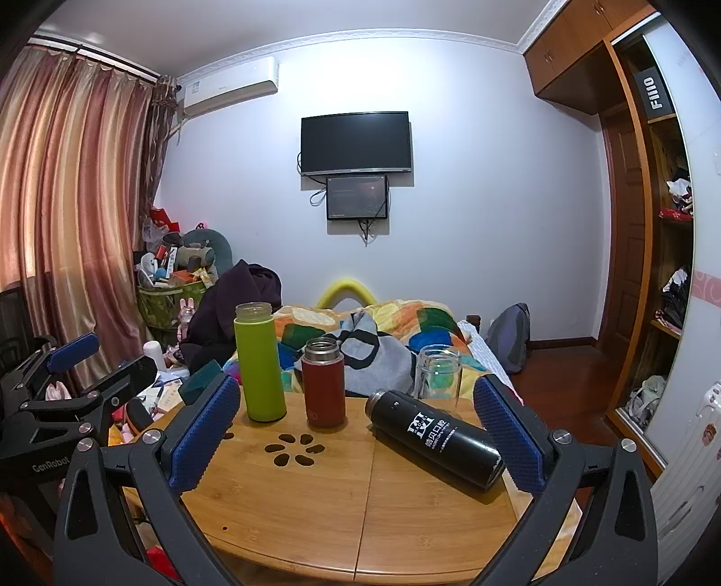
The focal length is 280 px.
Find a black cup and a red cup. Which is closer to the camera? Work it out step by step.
Black cup: at (435, 440), depth ≈ 27.7 cm
Red cup: at (323, 383), depth ≈ 36.7 cm
Compare the depths: 27.7 < 36.7
Closer: black cup
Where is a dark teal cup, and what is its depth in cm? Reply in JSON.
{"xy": [201, 377], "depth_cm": 39.7}
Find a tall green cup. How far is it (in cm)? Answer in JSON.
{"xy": [260, 363], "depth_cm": 37.6}
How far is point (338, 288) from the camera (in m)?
1.92
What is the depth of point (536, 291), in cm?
175.5
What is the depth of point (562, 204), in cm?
157.0
